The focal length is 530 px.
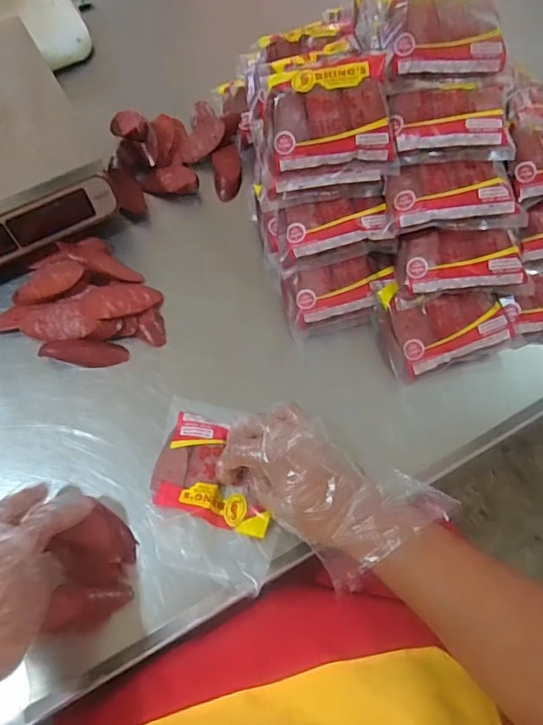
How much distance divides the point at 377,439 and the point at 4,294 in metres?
0.466

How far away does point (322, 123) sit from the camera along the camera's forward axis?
0.547 meters

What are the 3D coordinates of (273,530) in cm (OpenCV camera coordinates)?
(0.2, 16.2, 51.4)

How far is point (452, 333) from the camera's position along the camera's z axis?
0.567 m

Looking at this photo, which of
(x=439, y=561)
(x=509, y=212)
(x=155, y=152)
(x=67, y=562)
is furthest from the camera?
(x=155, y=152)

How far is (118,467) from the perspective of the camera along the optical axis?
558mm

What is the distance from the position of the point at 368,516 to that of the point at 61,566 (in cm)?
28.3

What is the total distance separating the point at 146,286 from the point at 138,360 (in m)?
0.092

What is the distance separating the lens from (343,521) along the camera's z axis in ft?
1.512

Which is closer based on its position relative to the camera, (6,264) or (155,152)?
(6,264)

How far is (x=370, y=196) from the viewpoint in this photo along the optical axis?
23.04 inches

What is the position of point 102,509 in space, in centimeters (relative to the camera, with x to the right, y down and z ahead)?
(-16.4, 14.4, 52.3)

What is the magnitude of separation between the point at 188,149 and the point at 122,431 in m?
0.386

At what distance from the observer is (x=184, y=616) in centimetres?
49.2

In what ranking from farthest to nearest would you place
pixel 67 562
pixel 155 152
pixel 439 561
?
pixel 155 152, pixel 67 562, pixel 439 561

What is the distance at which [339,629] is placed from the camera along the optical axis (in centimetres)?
47.8

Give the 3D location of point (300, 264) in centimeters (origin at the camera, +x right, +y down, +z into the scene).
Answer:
(3.2, -10.9, 59.7)

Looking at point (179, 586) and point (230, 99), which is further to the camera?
point (230, 99)

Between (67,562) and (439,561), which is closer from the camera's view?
(439,561)

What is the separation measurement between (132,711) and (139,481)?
20.3 centimetres

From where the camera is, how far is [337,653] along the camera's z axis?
467 mm

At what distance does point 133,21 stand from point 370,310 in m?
0.635

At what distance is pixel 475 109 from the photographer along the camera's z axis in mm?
544
